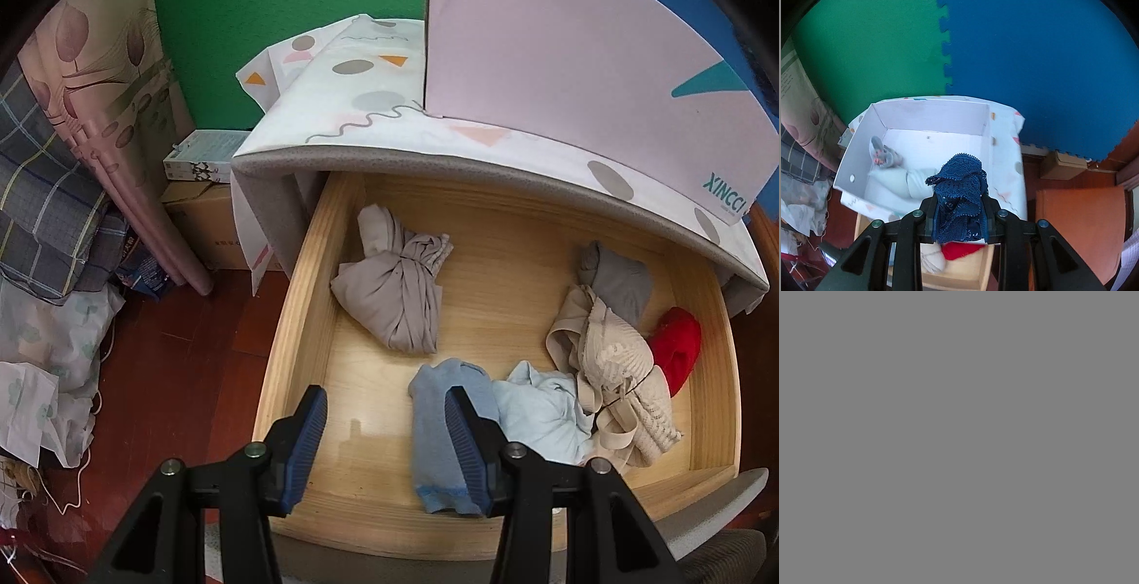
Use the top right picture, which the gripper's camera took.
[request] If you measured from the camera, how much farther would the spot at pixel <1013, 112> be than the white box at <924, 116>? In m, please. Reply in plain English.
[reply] 0.097 m, approximately.
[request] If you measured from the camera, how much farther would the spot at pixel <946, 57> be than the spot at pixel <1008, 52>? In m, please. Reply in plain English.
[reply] 0.044 m, approximately.
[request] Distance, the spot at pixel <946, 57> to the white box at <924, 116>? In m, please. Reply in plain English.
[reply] 0.191 m or so.
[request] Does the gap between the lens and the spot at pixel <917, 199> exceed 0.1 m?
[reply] yes
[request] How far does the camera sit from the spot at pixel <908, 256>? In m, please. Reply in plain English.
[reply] Looks like 0.045 m.
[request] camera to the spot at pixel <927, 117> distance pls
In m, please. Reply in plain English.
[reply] Its depth is about 0.331 m.
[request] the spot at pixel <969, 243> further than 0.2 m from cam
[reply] yes
